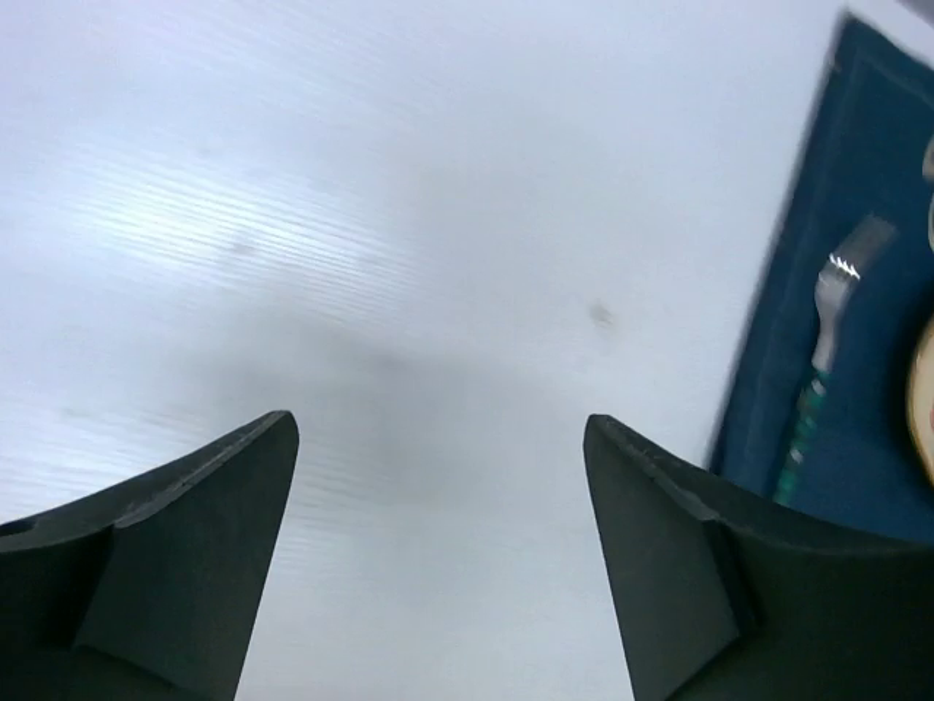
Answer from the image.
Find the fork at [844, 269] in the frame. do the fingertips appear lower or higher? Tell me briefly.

The fingertips are lower in the frame.

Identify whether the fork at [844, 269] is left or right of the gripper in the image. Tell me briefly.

I'm going with right.

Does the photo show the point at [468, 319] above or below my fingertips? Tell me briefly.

The point at [468, 319] appears above the fingertips in the photo.

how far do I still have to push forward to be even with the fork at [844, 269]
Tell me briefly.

Close to 7.7 inches.

